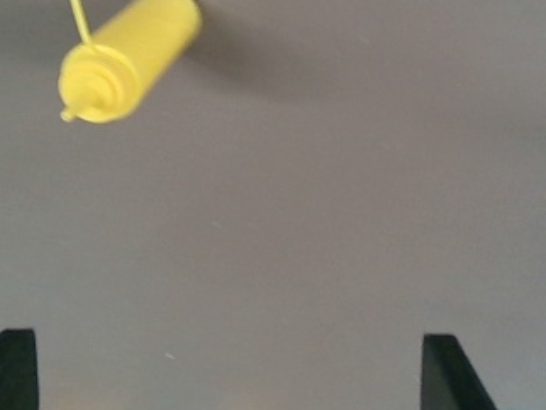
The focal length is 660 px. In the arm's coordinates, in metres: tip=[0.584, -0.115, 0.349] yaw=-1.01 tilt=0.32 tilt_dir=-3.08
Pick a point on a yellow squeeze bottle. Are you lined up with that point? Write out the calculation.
Yellow squeeze bottle: pixel (111, 72)
Going straight down, the gripper lands at: (332, 9)
Gap right in the image ≈ -0.112 m
Gap up in the image ≈ -0.002 m
Image right, in the arm's axes = (cos(yaw), sin(yaw)) = (cos(-1.01), sin(-1.01)) = (0.532, -0.847)
Image up, in the arm's axes = (-sin(yaw), cos(yaw)) = (0.847, 0.532)
Move = gap right * image right + gap up * image up = -0.112 * (0.532, -0.847) + (-0.002) * (0.847, 0.532) = (-0.061, 0.094) m
Goal = tip + move = (0.584, -0.115) + (-0.061, 0.094) = (0.523, -0.021) m
Distance to move = sqrt((-0.061)^2 + 0.094^2) = 0.112 m
Lined up (within 0.02 m)? 0.112 >= 0.02, so no
